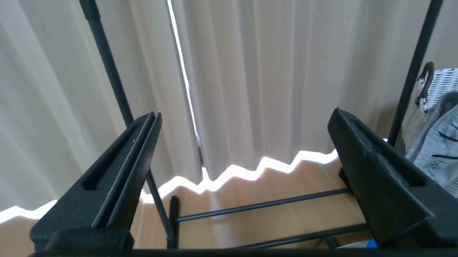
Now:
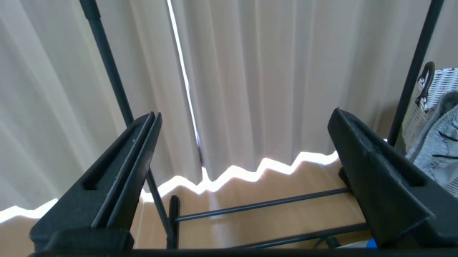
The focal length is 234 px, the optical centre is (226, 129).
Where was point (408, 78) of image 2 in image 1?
[408, 79]
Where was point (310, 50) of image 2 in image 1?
[310, 50]
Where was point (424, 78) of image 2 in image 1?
[423, 78]
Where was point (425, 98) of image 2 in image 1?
[425, 99]
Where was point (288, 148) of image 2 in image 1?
[287, 147]
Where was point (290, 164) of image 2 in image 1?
[289, 163]
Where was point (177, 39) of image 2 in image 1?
[176, 39]
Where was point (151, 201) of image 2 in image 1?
[151, 202]
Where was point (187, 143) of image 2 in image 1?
[187, 143]
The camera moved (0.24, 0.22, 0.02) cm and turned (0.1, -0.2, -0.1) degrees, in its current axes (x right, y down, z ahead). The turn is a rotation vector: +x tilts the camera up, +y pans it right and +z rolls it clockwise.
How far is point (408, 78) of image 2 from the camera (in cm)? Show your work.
Match in image 1: (408, 79)
Lens distortion: small
Corrected for the turn = (408, 79) rotated by (-0.1, 0.2, 0.1) degrees = (409, 80)
Parallax in y = 80 − 78 = 2 px, too small to triangulate
Estimated depth ≈ 59.7 cm
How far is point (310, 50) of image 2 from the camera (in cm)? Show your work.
Match in image 1: (310, 50)
Lens distortion: small
Corrected for the turn = (310, 50) rotated by (-0.1, 0.2, 0.1) degrees = (311, 51)
Parallax in x = 311 − 310 = 1 px, too small to triangulate
Estimated depth ≈ 81.2 cm
